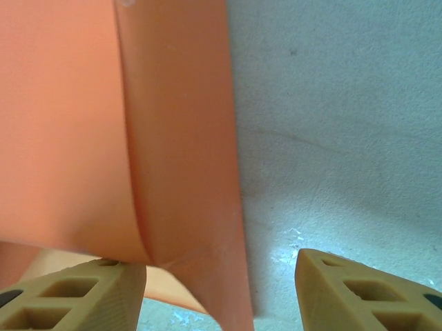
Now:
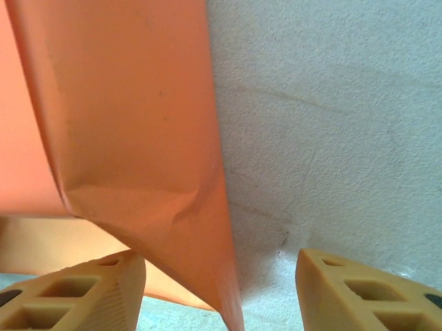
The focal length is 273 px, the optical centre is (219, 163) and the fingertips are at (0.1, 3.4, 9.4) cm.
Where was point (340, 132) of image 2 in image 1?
[339, 168]
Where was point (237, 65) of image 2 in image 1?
[258, 112]
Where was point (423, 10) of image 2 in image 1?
[401, 80]
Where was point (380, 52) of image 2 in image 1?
[370, 108]
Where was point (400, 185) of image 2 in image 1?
[387, 212]
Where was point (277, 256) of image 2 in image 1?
[288, 265]
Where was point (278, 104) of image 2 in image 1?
[290, 144]
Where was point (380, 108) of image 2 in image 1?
[370, 151]
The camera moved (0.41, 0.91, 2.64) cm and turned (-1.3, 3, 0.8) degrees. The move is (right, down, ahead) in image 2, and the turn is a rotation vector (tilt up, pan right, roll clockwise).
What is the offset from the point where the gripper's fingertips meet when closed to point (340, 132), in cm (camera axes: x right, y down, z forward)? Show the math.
Same point in image 1: (339, 168)
Lens distortion: small
With the camera's turn undone = (339, 168) rotated by (1.3, -3, -0.8) degrees = (322, 160)
Disparity in y = 160 − 132 = 28 px
Pixels from centre = 160 − 163 = -3 px
Depth = (focal length × move down − pixels from centre × move ahead) / disparity = (273 × 0.91 − (-3) × 2.64) / 28 = (248.43 − (-7.92)) / 28 = 256.35 / 28 = 9.2 cm
Right of the camera = (x − centre x) × depth / focal length = (340 − 219) × 9.2 / 273 = 4.1 cm
Down from the camera = (y − centre y) × depth / focal length = (132 − 163) × 9.2 / 273 = -1.0 cm
From the fingertips = (right, down, depth) − fingertips = (4.1, -1.0, 9.2) − (0.1, 3.4, 9.4) = (4.0, -4.4, -0.2) cm
Is that point where the fingertips would close? no
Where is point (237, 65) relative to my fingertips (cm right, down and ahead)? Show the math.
Same point in image 1: (258, 112)
Lens distortion: small
With the camera's turn undone = (258, 112) rotated by (1.3, -3, -0.8) degrees = (243, 105)
Disparity in y = 105 − 65 = 40 px
Pixels from centre = 105 − 163 = -58 px
Depth = (focal length × move down − pixels from centre × move ahead) / disparity = (273 × 0.91 − (-58) × 2.64) / 40 = (248.43 − (-153.12)) / 40 = 401.55 / 40 = 10.0 cm
Right of the camera = (x − centre x) × depth / focal length = (237 − 219) × 10.0 / 273 = 0.7 cm
Down from the camera = (y − centre y) × depth / focal length = (65 − 163) × 10.0 / 273 = -3.6 cm
From the fingertips = (right, down, depth) − fingertips = (0.7, -3.6, 10.0) − (0.1, 3.4, 9.4) = (0.6, -7.0, 0.6) cm
Is that point where the fingertips would close? no
